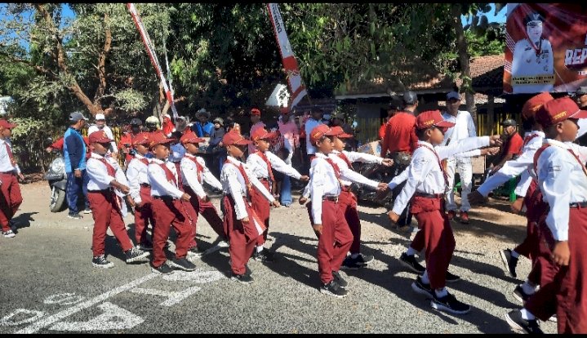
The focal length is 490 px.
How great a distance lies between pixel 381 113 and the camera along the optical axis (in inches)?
851

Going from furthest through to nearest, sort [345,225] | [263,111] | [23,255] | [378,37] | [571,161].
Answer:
[263,111], [378,37], [23,255], [345,225], [571,161]

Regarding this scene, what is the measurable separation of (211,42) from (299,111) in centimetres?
405

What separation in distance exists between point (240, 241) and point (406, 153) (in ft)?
8.62

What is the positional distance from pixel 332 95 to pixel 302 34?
27.4ft

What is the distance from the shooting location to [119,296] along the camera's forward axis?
5.32m

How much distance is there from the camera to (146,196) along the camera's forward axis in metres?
6.99

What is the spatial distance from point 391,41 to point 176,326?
6.37 m

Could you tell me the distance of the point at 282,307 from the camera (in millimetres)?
4840

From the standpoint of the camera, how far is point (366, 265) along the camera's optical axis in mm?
6051

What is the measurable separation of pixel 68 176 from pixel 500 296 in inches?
314

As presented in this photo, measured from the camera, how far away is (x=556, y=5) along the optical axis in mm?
9000

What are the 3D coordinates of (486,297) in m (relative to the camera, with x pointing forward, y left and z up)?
(4.91, -1.92, -1.28)

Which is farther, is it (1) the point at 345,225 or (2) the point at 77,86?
(2) the point at 77,86

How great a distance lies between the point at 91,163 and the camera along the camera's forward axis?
639 cm

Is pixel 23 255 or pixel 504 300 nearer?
pixel 504 300

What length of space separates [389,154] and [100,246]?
423cm

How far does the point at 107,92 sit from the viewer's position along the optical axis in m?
17.4

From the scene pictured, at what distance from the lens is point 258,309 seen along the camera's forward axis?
15.8 feet

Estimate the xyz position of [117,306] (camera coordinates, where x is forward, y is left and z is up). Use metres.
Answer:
(5.02, 1.79, -1.40)

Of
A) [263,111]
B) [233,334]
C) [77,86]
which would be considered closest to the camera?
[233,334]

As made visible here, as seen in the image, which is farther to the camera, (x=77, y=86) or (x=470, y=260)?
(x=77, y=86)

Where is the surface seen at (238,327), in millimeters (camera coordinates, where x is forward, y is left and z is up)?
(4391, 486, -1412)
